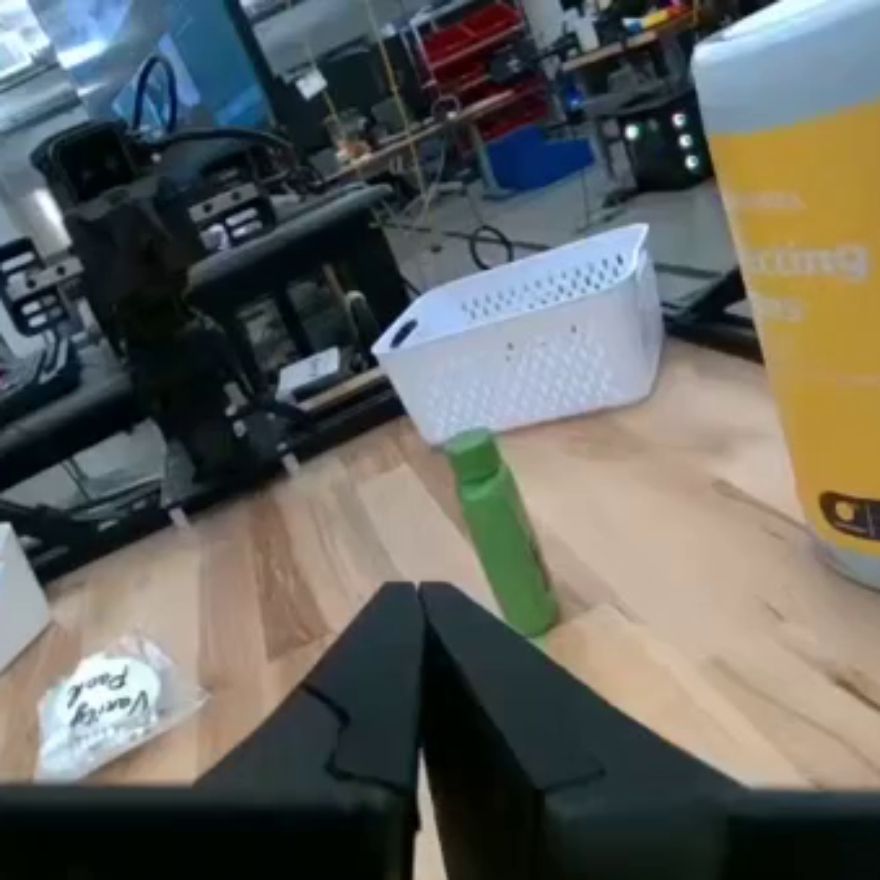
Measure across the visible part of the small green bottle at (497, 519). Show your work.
True span ≈ 10.1 cm
Opposite edges: (464, 431), (540, 633)
Span in the image = √((540 - 464)² + (633 - 431)²) = 216 px
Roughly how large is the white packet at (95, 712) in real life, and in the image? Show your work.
True span ≈ 8.5 cm
Opposite edges: (40, 746), (173, 666)
Span in the image = √((173 - 40)² + (746 - 666)²) = 155 px
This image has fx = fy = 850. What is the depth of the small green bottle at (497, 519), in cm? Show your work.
Distance from the camera = focal length × true span / span in the image = 850 × 10.1 / 216 = 39.7 cm
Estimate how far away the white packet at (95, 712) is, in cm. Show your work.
Distance from the camera = focal length × true span / span in the image = 850 × 8.5 / 155 = 46.6 cm
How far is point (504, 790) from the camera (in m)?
0.067
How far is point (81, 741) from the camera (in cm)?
43.6
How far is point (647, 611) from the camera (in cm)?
37.4
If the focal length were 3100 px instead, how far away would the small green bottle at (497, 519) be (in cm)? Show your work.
Distance from the camera = focal length × true span / span in the image = 3100 × 10.1 / 216 = 145.0 cm
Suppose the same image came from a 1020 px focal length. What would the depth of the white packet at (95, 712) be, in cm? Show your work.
Distance from the camera = focal length × true span / span in the image = 1020 × 8.5 / 155 = 55.9 cm
